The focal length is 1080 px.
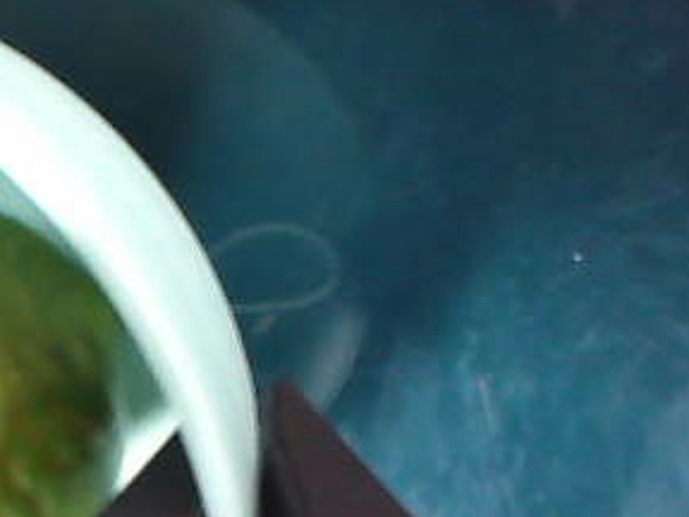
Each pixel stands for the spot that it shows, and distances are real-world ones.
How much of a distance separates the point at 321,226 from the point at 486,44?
0.110 ft

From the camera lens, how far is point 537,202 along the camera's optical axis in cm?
14.8

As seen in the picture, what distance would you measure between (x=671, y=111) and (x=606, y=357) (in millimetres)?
34

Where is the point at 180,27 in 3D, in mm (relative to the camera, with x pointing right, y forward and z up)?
(-23, 147, 32)

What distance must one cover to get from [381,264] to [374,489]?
58 millimetres

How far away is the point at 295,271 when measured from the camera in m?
0.154

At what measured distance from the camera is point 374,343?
0.510ft

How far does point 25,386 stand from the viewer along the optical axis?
0.115 m

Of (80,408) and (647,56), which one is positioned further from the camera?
(647,56)

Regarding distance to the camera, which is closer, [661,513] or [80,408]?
[80,408]

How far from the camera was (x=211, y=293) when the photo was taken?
0.141m

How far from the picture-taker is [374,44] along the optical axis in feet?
0.477

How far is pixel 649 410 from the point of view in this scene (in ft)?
0.504

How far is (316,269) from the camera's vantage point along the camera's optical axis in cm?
15.4

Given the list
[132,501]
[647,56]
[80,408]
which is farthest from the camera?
[647,56]

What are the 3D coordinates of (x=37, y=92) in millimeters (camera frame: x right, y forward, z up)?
(-39, 134, 21)

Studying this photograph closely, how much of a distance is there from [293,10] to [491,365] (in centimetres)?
5.6

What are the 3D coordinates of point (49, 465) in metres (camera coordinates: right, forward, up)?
(-0.032, 0.116, -0.022)

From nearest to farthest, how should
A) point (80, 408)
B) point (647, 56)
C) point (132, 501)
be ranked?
point (132, 501) < point (80, 408) < point (647, 56)

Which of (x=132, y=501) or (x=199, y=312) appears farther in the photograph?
(x=199, y=312)

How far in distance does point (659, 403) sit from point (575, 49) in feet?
0.162

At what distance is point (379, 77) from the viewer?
0.146 metres
